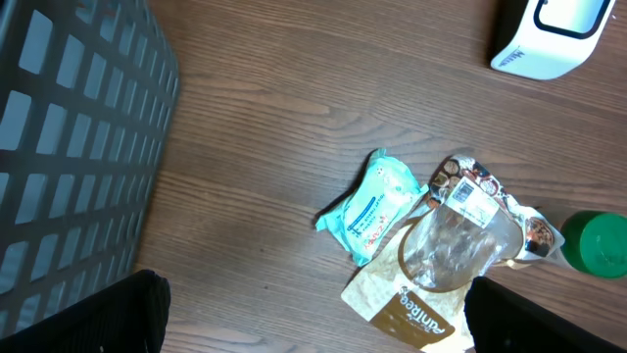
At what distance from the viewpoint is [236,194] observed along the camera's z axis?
0.378m

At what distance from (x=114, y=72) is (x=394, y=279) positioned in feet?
1.082

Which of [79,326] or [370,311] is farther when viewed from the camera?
[370,311]

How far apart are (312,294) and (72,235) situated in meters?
0.252

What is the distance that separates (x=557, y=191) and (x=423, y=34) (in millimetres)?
264

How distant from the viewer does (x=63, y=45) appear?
0.162 meters

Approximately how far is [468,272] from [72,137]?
14.99 inches

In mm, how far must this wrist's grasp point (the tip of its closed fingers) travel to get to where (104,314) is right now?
53

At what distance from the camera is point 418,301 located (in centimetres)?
34.9

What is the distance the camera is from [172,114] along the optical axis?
0.373 m

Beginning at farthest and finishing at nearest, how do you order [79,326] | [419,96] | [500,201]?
1. [419,96]
2. [500,201]
3. [79,326]

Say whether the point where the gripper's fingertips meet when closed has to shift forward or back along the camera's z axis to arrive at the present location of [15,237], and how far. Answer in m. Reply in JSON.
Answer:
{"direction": "forward", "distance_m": 0.064}

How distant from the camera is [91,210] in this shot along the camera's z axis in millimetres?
232

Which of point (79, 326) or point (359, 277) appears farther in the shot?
point (359, 277)

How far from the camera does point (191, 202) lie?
1.228 ft

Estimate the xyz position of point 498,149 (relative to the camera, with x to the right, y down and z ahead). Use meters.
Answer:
(0.232, -0.036, 0.401)

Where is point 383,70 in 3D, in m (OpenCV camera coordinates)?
(0.085, -0.134, 0.394)

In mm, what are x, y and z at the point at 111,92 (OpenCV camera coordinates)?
(-142, -59, 220)

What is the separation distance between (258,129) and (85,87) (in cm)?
20.5

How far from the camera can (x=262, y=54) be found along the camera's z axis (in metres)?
0.384

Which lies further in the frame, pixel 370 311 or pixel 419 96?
pixel 419 96

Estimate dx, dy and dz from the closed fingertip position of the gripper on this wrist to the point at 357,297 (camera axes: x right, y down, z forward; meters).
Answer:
(0.050, 0.107, 0.277)

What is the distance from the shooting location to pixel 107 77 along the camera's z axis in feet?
0.688

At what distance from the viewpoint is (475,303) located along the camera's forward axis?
0.091 meters

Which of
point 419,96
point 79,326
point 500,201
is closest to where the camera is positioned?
point 79,326

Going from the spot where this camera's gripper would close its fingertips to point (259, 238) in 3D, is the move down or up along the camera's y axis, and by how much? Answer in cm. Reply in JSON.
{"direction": "down", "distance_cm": 3.8}

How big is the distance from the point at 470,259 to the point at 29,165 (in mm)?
384
